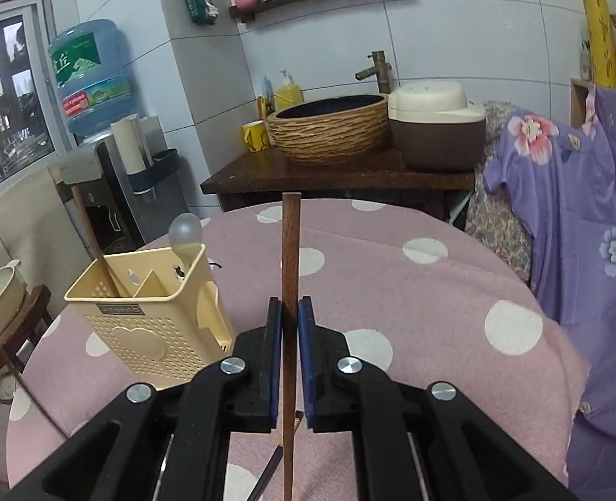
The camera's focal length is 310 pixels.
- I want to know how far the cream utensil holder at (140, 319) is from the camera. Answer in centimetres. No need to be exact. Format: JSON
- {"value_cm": 22}
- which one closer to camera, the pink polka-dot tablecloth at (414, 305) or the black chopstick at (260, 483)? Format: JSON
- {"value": "black chopstick"}
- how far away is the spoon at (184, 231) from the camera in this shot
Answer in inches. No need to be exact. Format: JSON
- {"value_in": 10}
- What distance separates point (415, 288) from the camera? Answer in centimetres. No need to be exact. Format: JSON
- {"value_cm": 37}
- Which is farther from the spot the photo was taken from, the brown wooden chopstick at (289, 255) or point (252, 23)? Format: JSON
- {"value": "point (252, 23)"}
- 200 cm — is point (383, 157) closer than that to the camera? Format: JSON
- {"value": true}
